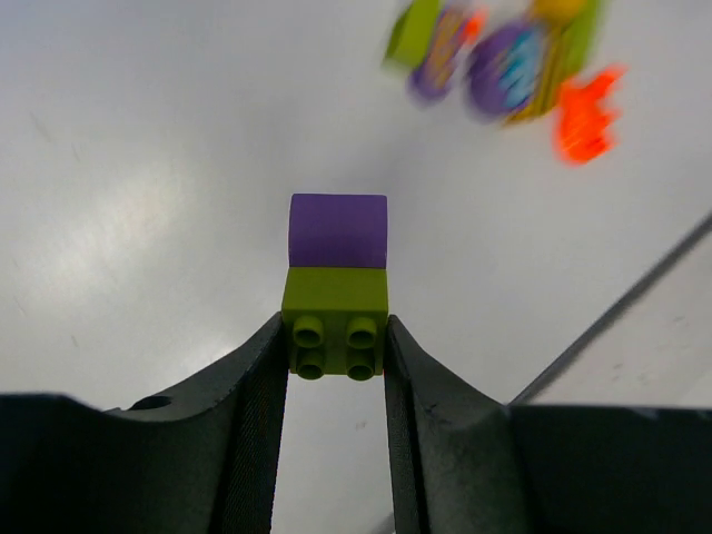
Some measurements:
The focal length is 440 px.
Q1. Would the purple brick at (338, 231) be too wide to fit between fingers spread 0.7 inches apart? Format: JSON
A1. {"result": true}

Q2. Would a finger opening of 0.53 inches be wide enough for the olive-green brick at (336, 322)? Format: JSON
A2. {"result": false}

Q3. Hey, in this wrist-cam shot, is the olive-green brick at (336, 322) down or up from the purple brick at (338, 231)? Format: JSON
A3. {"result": "down"}

